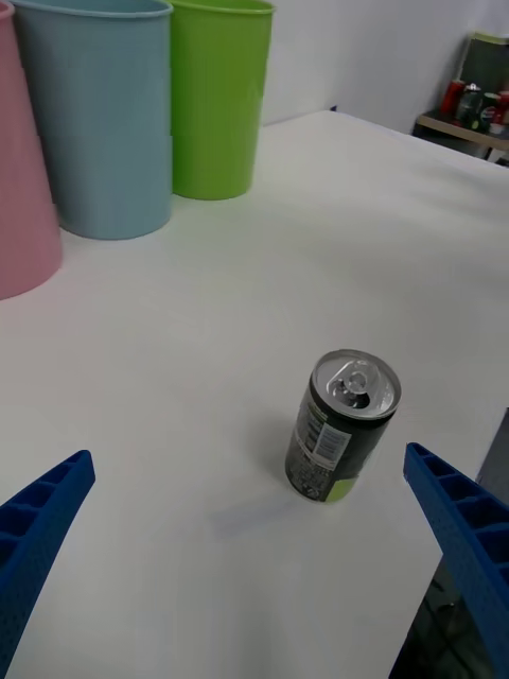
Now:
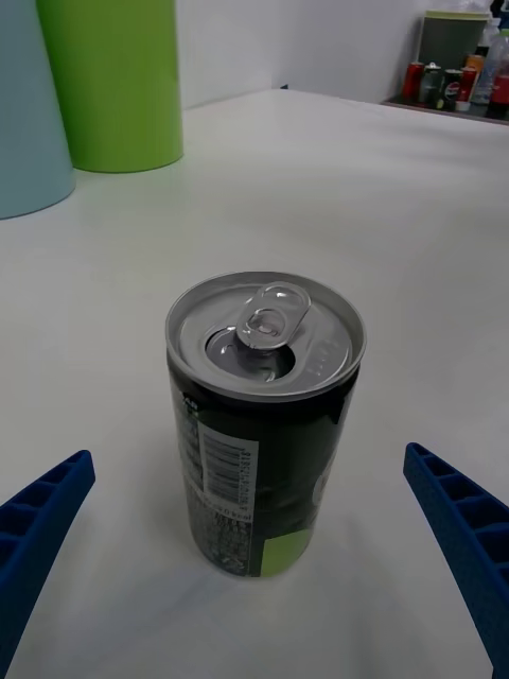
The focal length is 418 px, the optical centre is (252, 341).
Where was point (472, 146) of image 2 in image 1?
[492, 197]
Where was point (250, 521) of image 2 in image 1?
[333, 470]
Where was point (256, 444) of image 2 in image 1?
[350, 435]
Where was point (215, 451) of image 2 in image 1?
[328, 435]
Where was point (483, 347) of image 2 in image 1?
[467, 381]
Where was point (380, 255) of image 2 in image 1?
[405, 300]
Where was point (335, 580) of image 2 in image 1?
[364, 508]
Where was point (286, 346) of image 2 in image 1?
[366, 393]
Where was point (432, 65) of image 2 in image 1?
[472, 86]
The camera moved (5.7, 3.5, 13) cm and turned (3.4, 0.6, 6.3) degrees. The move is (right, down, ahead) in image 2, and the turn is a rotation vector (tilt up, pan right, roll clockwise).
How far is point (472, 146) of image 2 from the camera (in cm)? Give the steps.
Same point in image 1: (492, 197)
Lens distortion: small
Corrected for the turn = (492, 197) rotated by (-3.4, -0.6, -6.3) degrees = (466, 201)
Disparity in y = 201 - 146 = 55 px
Pixels from centre = 201 - 341 = -140 px
Depth = (focal length * move down - pixels from centre * move ahead) / disparity = (418 * 3.5 - (-140) * 13) / 55 = (1463 - (-1820)) / 55 = 3283 / 55 = 59.7 cm
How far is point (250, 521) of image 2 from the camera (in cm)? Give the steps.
Same point in image 1: (333, 470)
Lens distortion: small
Corrected for the turn = (333, 470) rotated by (-3.4, -0.6, -6.3) degrees = (345, 488)
Disparity in x = 345 - 250 = 95 px
Pixels from centre = 345 - 252 = 93 px
Depth = (focal length * move right - pixels from centre * move ahead) / disparity = (418 * 5.7 - 93 * 13) / 95 = (2382.6 - 1209) / 95 = 1173.6 / 95 = 12.4 cm
